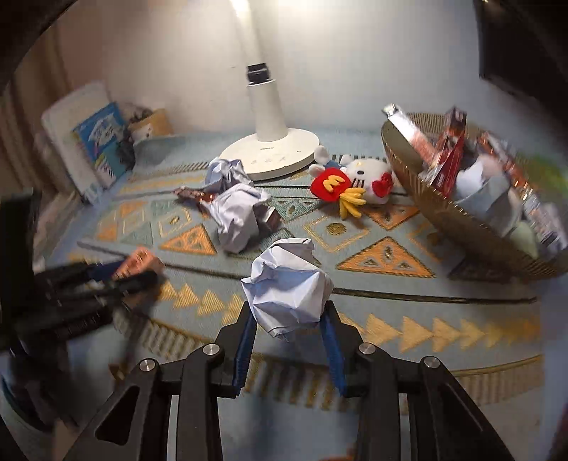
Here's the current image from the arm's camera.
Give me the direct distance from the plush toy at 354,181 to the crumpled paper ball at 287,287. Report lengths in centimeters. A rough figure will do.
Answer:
15 cm
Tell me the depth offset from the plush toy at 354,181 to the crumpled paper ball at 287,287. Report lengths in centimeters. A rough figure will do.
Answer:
-10 cm
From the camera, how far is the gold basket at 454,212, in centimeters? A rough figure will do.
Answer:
10 cm
